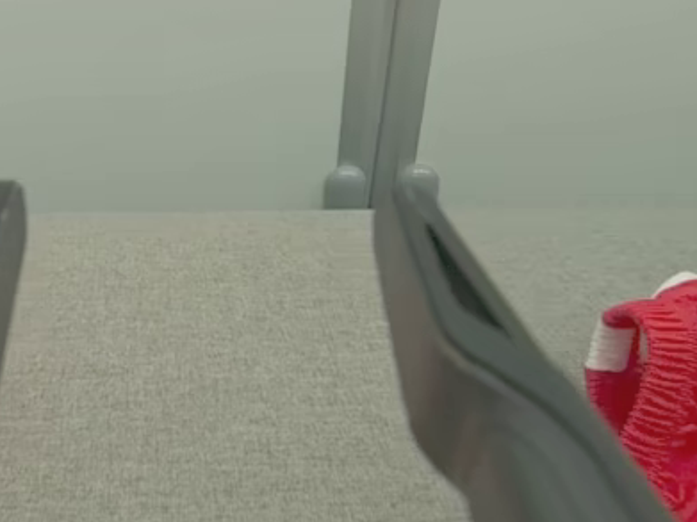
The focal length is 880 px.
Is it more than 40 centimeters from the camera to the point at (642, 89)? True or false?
True.
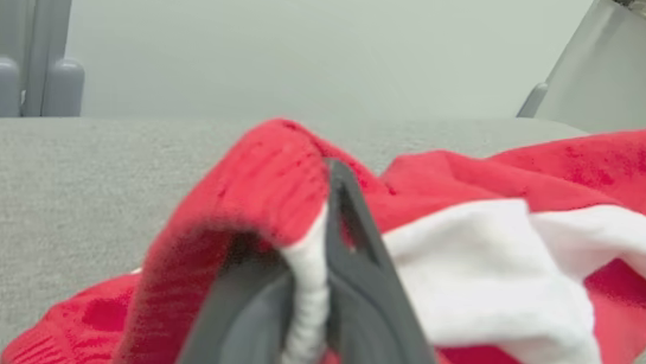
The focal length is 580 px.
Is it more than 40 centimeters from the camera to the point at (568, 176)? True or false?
False.
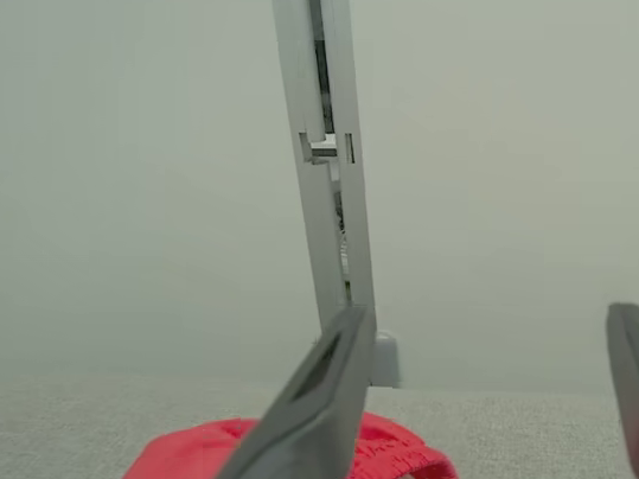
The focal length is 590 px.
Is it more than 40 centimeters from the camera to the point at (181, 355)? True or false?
True.
